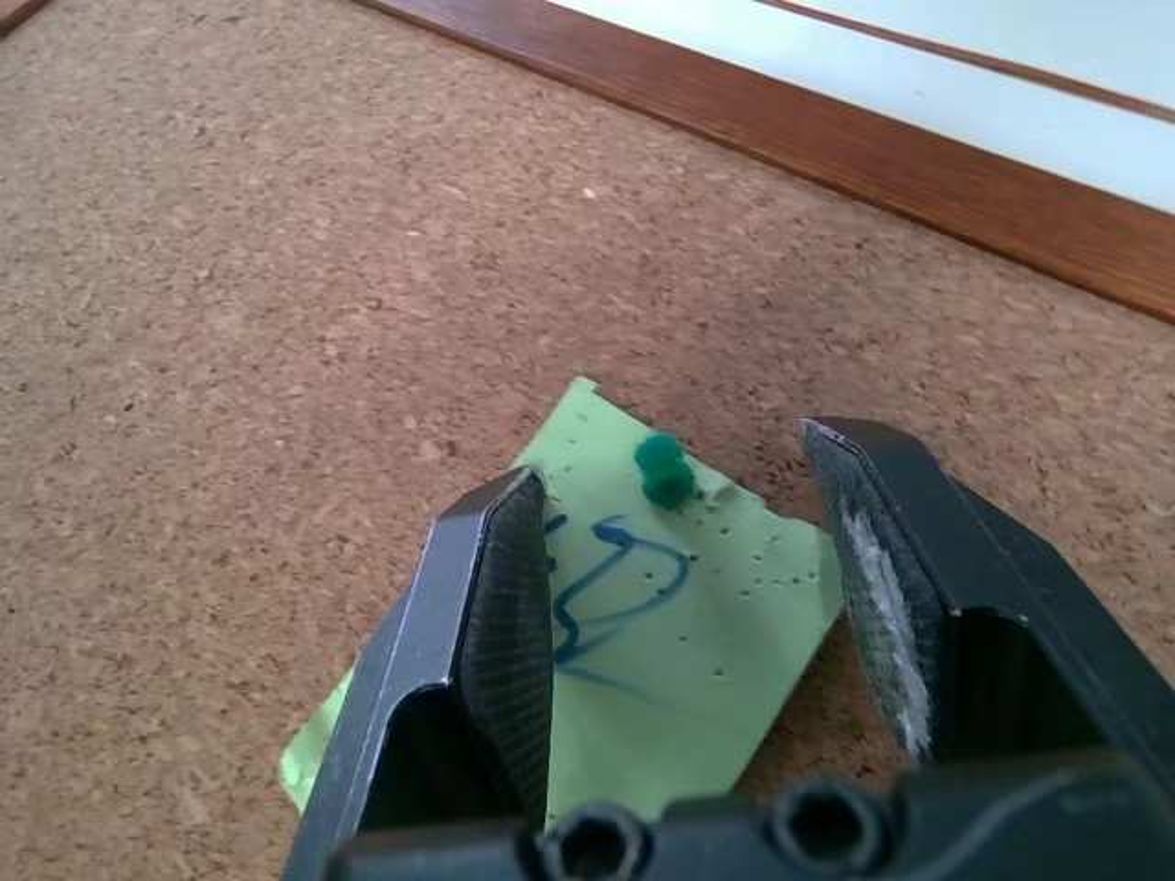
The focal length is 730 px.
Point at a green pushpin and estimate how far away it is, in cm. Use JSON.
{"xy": [667, 487], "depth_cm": 10.7}
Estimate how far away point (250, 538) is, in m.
0.121
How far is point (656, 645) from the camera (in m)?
0.101
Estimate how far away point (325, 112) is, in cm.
16.3
